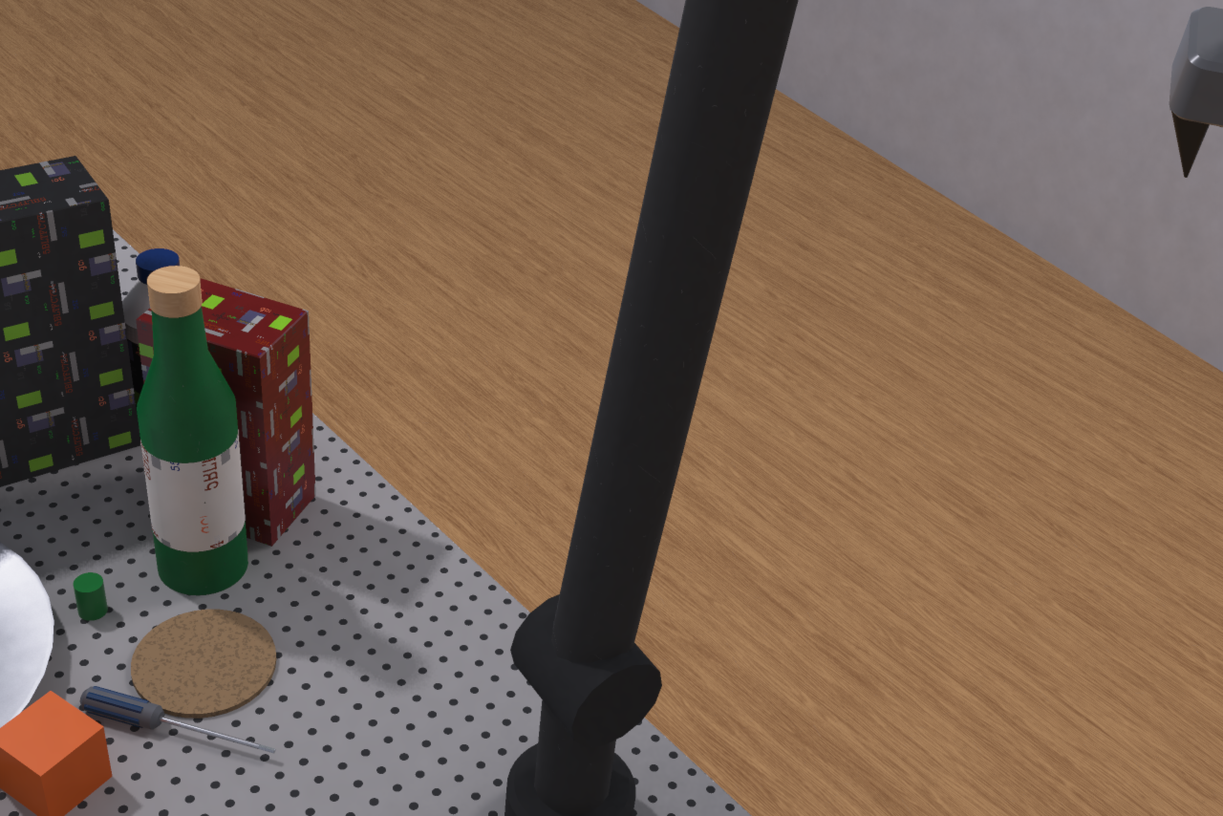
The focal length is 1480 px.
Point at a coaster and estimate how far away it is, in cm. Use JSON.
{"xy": [203, 663], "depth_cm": 93.8}
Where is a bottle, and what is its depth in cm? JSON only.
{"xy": [190, 445], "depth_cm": 91.3}
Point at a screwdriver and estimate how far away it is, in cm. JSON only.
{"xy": [142, 714], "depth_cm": 88.9}
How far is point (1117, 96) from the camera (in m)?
2.930
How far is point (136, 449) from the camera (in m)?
1.102
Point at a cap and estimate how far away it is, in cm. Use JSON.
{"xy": [90, 596], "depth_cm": 95.0}
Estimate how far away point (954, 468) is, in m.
2.594
